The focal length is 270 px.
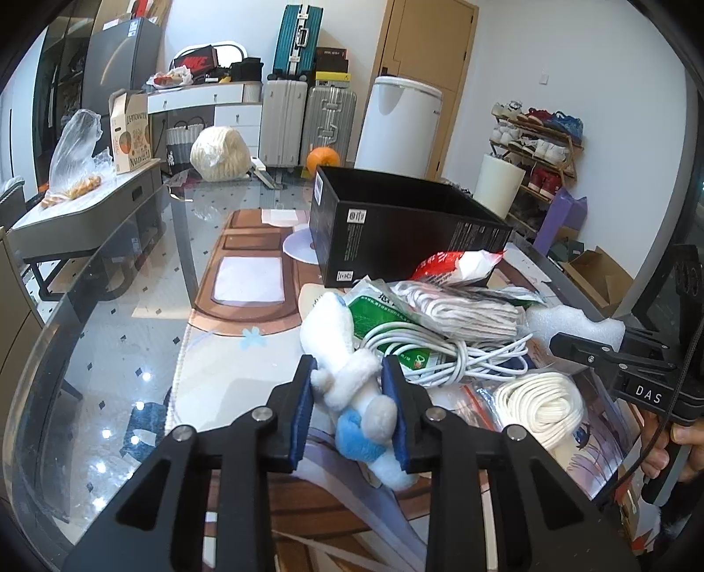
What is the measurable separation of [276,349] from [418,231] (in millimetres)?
136

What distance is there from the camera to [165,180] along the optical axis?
5.540ft

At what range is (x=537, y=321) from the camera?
17.2 centimetres

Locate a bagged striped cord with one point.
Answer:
(462,304)

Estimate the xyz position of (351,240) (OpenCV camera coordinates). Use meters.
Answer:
(0.001, -0.038, 0.195)

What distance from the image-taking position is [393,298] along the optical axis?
0.173 m

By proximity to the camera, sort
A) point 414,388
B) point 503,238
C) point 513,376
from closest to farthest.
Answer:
point 414,388
point 513,376
point 503,238

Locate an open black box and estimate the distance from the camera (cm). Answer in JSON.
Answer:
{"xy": [396, 220], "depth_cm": 19.2}

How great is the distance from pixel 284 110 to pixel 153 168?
41.46 inches

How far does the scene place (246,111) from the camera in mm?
1456

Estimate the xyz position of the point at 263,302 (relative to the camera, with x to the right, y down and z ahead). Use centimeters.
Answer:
(-6.5, 0.7, 19.3)

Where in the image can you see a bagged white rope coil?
(541,401)

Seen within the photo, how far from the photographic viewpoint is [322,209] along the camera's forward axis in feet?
0.731

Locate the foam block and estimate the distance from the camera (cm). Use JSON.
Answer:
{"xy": [568, 319], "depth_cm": 15.7}

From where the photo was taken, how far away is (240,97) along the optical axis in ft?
4.485

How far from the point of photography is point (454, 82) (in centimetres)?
189.8

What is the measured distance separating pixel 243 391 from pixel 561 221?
1.610 meters

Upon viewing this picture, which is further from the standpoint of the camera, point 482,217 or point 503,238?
point 482,217

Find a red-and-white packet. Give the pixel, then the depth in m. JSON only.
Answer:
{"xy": [458, 264], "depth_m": 0.182}

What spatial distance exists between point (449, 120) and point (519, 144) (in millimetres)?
1196

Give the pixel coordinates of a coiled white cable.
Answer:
(442,349)

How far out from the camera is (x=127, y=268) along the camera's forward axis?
0.197 metres
